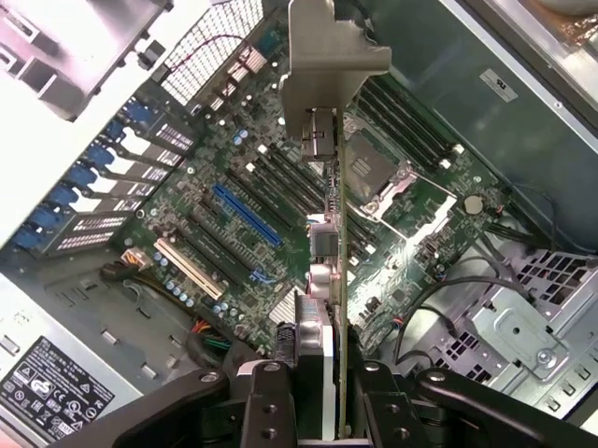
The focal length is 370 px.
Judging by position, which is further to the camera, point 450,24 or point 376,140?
point 376,140

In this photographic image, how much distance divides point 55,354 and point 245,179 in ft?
0.73

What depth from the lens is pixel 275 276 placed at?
387mm

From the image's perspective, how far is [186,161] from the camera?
383 millimetres

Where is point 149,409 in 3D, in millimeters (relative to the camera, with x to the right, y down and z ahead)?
(-34, 42, 85)

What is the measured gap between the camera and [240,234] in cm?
38.5

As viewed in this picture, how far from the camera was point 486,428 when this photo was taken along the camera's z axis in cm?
8.6

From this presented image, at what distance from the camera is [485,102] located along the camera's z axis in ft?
0.98

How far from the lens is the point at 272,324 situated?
15.33 inches

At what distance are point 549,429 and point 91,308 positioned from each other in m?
0.30

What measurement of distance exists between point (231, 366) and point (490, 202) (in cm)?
30.6

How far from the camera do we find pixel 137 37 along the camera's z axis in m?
0.39

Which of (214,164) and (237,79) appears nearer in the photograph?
(237,79)

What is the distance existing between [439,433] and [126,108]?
10.40 inches

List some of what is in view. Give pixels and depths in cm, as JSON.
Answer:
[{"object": "motherboard", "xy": [234, 215], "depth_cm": 38.4}]

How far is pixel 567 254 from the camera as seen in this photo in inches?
14.02

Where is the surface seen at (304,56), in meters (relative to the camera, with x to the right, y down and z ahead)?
(0.002, -0.046, 0.098)

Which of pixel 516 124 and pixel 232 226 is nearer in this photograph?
pixel 516 124
